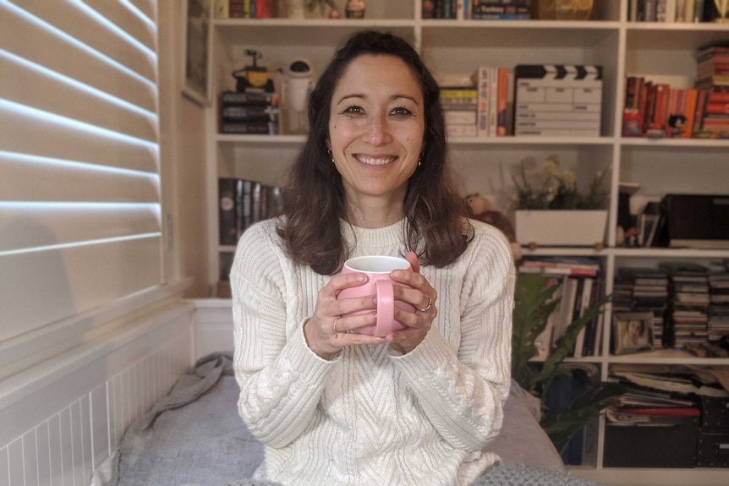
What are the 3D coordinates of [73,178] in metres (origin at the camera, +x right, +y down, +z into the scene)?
(-0.59, -0.13, 1.11)

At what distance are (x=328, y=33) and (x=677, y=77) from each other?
1.58 meters

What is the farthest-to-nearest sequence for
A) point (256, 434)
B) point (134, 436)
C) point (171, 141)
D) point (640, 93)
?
point (640, 93)
point (171, 141)
point (134, 436)
point (256, 434)

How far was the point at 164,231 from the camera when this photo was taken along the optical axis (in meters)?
1.63

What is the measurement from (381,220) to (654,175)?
6.40 feet

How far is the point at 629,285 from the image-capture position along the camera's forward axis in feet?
7.64

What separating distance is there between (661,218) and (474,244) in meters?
1.60

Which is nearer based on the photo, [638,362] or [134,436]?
[134,436]

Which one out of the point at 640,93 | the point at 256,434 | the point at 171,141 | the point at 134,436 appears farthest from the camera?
the point at 640,93

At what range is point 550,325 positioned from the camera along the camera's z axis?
2293mm

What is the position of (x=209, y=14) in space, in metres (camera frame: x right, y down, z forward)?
(-0.59, -0.87, 2.07)

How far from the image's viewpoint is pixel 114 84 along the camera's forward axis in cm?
131

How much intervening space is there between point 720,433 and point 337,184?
2.19m

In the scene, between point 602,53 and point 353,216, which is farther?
point 602,53

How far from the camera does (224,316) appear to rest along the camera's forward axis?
1.86 meters

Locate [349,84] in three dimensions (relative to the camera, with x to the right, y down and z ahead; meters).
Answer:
(-0.03, -0.30, 1.04)

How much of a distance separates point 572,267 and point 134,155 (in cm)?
171

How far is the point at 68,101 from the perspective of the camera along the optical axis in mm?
1087

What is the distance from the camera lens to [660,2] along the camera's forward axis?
7.04 feet

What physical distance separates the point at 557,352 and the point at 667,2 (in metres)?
1.45

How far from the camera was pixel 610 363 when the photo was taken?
2.41 metres

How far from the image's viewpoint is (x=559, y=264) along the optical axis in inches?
89.0

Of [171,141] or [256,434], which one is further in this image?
[171,141]
